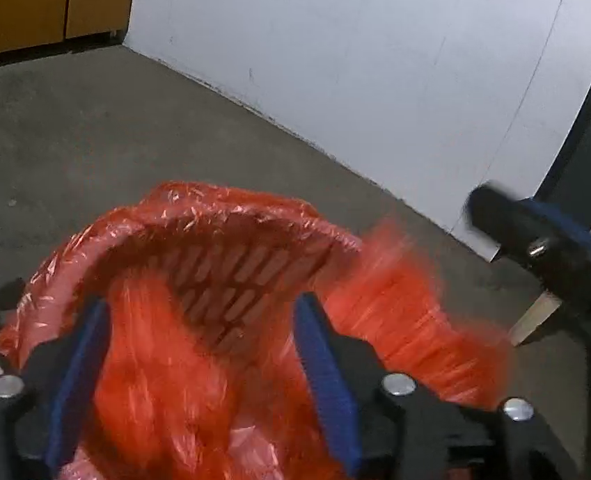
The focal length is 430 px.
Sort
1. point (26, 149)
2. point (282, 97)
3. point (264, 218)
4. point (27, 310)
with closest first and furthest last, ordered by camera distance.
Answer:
point (27, 310), point (264, 218), point (26, 149), point (282, 97)

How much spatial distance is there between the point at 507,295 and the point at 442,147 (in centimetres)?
51.6

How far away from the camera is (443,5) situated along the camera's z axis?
110.1 centimetres

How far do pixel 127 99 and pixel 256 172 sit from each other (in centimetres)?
60.0

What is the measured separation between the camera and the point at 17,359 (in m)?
0.20

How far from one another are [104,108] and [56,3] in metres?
0.63

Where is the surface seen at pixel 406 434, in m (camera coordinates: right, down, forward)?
(0.022, 0.036, 0.073)

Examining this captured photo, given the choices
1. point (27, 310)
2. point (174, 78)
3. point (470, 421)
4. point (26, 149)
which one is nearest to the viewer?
point (470, 421)

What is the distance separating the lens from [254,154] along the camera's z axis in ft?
4.59

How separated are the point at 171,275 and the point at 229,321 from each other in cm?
8.9

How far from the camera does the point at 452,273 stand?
48.96 inches

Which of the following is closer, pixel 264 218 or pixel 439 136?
pixel 264 218

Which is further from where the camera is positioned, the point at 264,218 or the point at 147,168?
the point at 147,168

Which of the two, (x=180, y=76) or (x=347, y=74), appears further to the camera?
(x=180, y=76)

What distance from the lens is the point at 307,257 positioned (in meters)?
0.35

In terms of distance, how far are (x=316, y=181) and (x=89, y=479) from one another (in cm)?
129.2

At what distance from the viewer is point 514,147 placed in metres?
1.17

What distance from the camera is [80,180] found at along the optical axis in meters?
1.03

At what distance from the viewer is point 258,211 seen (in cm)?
33.3

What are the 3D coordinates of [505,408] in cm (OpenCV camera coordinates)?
(4.7, 3.7, 8.1)

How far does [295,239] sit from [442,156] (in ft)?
3.66

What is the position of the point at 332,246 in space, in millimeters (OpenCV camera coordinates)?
(30, 6, 347)

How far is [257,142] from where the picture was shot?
57.83 inches
